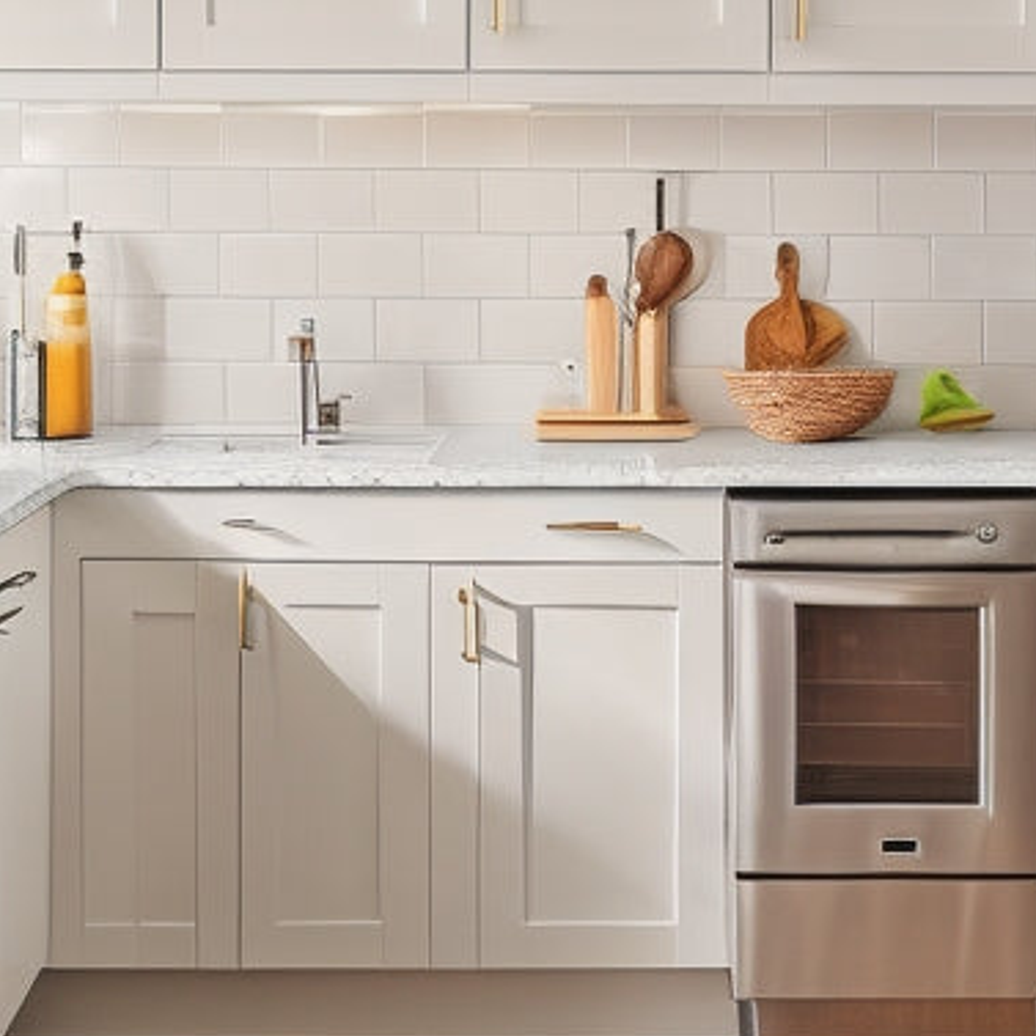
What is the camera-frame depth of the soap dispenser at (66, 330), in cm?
360.5
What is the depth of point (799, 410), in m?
3.490
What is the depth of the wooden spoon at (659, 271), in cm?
375.4
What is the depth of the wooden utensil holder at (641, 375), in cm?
369.9
